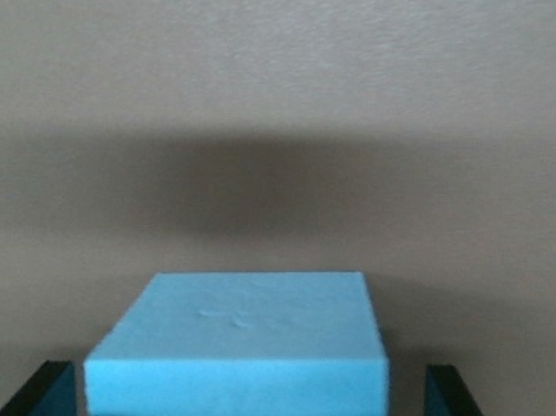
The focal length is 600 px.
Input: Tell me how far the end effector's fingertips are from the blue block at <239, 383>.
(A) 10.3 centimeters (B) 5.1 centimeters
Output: B
